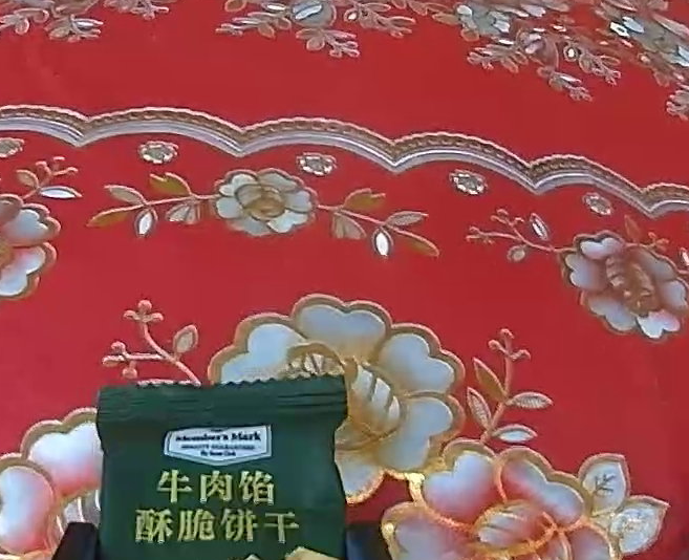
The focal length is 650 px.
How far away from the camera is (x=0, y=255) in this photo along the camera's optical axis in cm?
16.2

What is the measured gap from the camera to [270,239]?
18.0cm

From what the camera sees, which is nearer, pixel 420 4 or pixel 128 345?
pixel 128 345

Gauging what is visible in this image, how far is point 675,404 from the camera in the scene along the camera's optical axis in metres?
0.17

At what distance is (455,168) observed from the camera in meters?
0.21

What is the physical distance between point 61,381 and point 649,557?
0.15 meters

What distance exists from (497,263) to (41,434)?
0.14m

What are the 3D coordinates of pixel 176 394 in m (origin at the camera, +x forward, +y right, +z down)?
(0.127, -0.034, 0.023)

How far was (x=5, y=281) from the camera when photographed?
0.514ft

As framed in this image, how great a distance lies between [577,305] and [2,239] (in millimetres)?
169

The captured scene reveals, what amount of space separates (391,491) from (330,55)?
171 millimetres

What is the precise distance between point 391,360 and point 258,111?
0.10 metres

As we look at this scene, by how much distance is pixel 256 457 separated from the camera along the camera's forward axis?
0.391ft

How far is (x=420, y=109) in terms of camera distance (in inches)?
9.04

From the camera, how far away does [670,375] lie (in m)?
0.18

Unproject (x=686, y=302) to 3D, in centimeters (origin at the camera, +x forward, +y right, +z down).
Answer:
(19.7, 11.7, 0.4)

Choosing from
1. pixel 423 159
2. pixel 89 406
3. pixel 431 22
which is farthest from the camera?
pixel 431 22

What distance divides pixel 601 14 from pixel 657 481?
0.891 ft

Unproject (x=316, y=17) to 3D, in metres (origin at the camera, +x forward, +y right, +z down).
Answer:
(0.261, -0.008, -0.113)

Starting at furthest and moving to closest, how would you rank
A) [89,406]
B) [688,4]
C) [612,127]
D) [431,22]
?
1. [688,4]
2. [431,22]
3. [612,127]
4. [89,406]

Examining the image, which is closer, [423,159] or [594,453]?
[594,453]

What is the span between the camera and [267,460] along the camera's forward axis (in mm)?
119

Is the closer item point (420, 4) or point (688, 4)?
point (420, 4)
